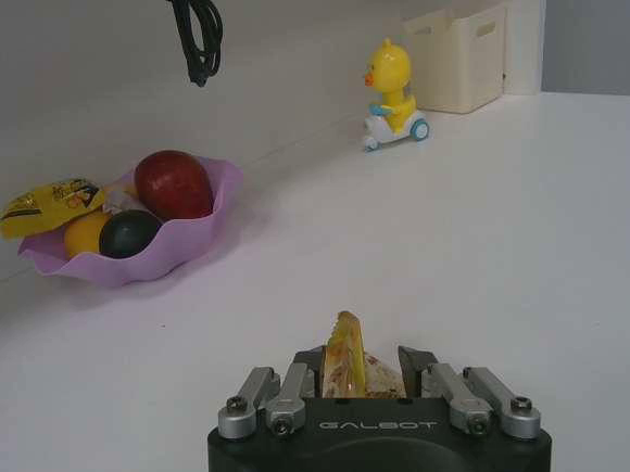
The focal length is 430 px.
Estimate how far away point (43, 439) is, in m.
0.274
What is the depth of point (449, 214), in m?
0.393
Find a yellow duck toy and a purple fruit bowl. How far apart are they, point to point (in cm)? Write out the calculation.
Yellow duck toy: pixel (394, 119), depth ≈ 53.8 cm
Purple fruit bowl: pixel (181, 239), depth ≈ 37.6 cm
Offset in the image plane ≈ 26.4 cm
Depth offset = 53.8 - 37.6 = 16.2 cm
Total distance = √(offset in the image plane² + depth offset²) = √(26.4² + 16.2²) = 31.0 cm
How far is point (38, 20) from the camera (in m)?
0.418
